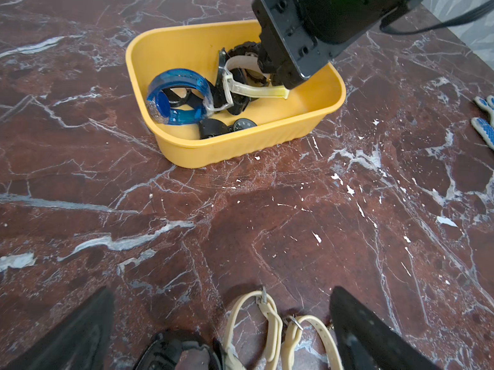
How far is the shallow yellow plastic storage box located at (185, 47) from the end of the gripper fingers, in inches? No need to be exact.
Looks like 11 inches.
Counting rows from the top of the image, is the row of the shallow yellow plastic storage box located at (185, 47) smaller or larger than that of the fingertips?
The row number is smaller for the shallow yellow plastic storage box located at (185, 47).
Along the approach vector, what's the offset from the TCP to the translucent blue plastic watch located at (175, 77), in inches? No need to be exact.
Estimated 7 inches.
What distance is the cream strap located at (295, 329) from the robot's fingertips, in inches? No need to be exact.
5 inches in a straight line.
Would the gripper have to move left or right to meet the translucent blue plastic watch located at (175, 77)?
Left!
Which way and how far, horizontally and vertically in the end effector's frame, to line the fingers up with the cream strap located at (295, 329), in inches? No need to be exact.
Move 2 inches right and 4 inches down.
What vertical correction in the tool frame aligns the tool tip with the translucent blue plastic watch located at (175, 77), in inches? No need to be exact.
That's 3 inches up, gripper frame.
